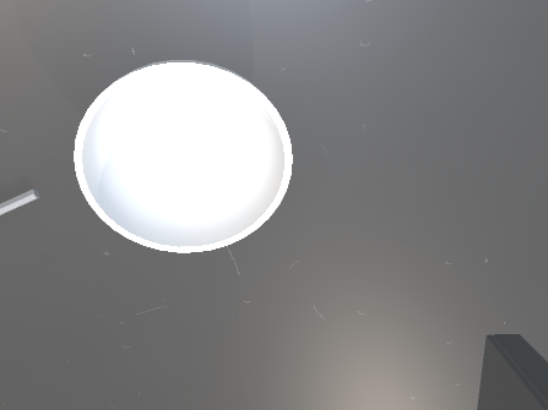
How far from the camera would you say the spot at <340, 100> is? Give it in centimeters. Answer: 27.3 cm
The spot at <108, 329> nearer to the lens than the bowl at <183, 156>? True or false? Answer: false
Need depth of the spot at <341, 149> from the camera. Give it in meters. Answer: 0.287 m
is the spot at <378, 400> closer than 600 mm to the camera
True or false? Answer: true
